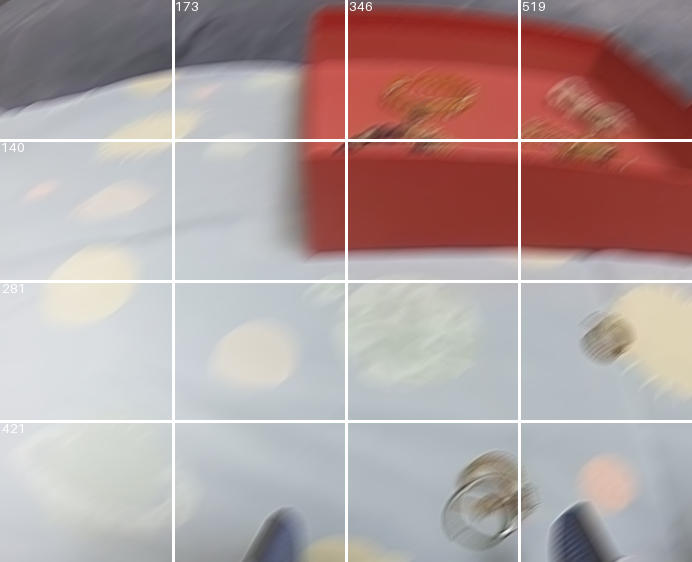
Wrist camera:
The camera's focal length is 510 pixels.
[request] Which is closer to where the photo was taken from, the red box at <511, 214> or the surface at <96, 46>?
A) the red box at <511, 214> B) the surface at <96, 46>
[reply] A)
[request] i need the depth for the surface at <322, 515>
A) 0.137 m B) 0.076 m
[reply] A)
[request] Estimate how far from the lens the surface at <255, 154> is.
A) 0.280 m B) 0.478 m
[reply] A)
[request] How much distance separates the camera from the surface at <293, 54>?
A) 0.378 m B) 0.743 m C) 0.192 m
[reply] B)
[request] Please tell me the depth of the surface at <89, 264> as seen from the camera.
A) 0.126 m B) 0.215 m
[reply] B)
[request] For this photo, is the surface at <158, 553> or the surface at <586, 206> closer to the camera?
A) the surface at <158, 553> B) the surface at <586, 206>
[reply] A)
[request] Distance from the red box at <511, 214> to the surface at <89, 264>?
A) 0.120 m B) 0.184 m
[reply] B)
